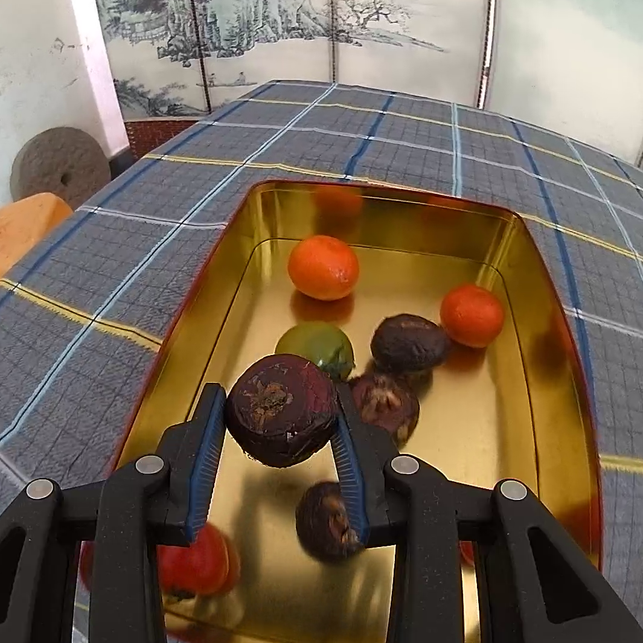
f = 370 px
The dark purple fruit at (284, 404): how wide? (in inches)
1.3 inches
Say which is nearer to the lens: the round grey stone at (63, 162) or the green fruit at (325, 345).
the green fruit
depth from camera for the dark purple fruit at (284, 404)
(in inches)
4.2 inches
